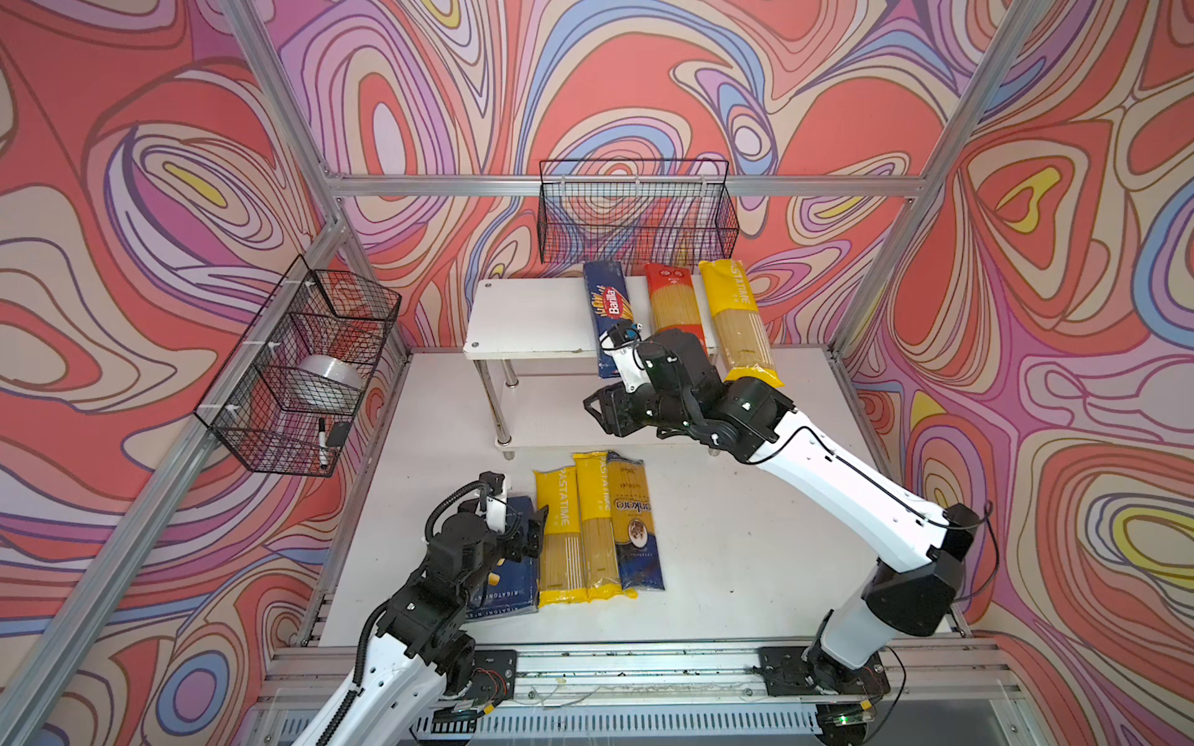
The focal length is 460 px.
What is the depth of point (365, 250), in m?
1.030
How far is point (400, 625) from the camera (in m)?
0.547
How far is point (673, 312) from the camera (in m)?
0.767
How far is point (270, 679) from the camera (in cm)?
75.6
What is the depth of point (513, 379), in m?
1.058
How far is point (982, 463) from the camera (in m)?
0.804
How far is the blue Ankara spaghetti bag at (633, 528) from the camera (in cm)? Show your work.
Actual size ≈ 24.1 cm
Edges: (623, 468), (643, 589)
Size in the image = √((643 − 623)² + (589 − 468)²) = 123 px
Depth = focal length × actual size ÷ size in the image = 460 × 24.1 ÷ 123 = 90.1 cm
